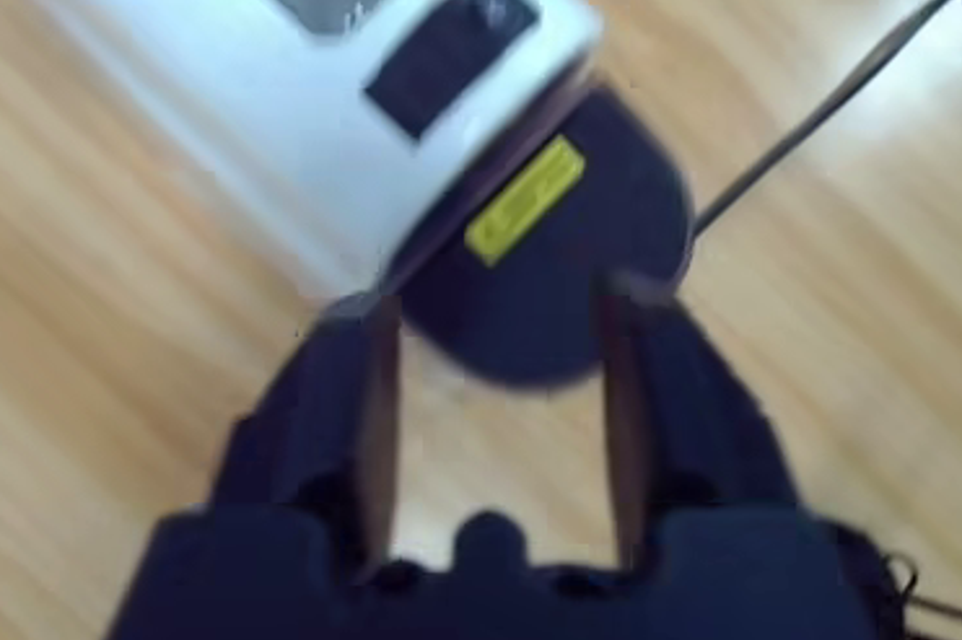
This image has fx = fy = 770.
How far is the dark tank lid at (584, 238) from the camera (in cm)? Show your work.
True size ≈ 9.7 cm
Edges: (463, 366), (665, 154)
Size in pixels = √((665 - 463)² + (366 - 154)²) = 293 px
Distance from the camera = focal length · true size / size in pixels = 770 · 9.7 / 293 = 25.5 cm
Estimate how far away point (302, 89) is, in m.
0.19
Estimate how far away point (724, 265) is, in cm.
43.7
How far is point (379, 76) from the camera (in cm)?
18.9
